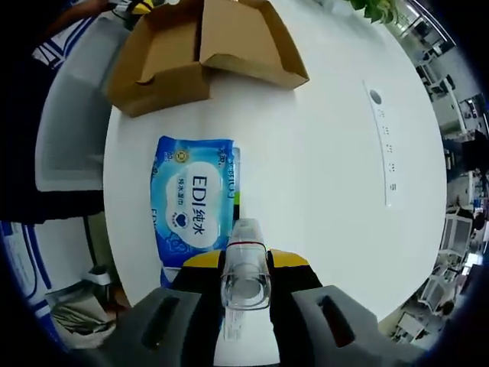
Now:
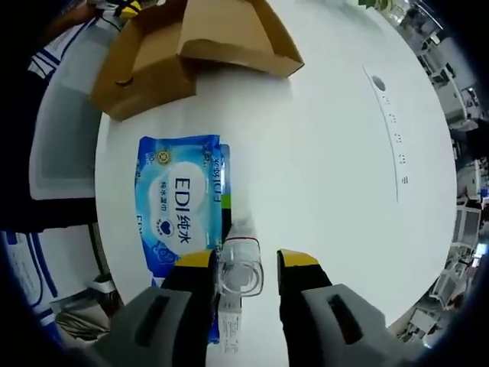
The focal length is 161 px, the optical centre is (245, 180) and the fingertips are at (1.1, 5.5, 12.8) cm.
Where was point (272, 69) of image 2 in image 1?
[281, 82]
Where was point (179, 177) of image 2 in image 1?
[197, 175]
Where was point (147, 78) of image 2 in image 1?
[168, 80]
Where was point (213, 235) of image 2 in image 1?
[225, 227]
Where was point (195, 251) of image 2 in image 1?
[207, 245]
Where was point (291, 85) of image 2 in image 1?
[296, 95]
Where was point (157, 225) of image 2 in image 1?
[173, 218]
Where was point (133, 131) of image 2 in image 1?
[147, 129]
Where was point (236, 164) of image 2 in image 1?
[245, 166]
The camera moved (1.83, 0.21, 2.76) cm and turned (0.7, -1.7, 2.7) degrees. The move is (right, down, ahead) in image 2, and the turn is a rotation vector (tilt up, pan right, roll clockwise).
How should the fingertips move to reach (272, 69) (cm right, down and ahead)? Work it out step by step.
Same point in image 1: (281, 82)
Lens distortion: too large to triangulate
Depth by eye ≈ 17.4 cm
Right of the camera ≈ 3.6 cm
Down from the camera ≈ -14.7 cm
From the fingertips = (right, down, depth) − fingertips = (3.6, -14.7, 17.4) − (1.1, 5.5, 12.8) = (2.5, -20.2, 4.6) cm
Between the fingers? no
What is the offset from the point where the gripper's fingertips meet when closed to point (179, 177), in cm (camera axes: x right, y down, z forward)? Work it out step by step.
Same point in image 1: (197, 175)
Lens distortion: too large to triangulate
Depth by eye ≈ 16.8 cm
Right of the camera ≈ -7.3 cm
Down from the camera ≈ -0.4 cm
From the fingertips = (right, down, depth) − fingertips = (-7.3, -0.4, 16.8) − (1.1, 5.5, 12.8) = (-8.4, -5.9, 4.0) cm
Between the fingers? no
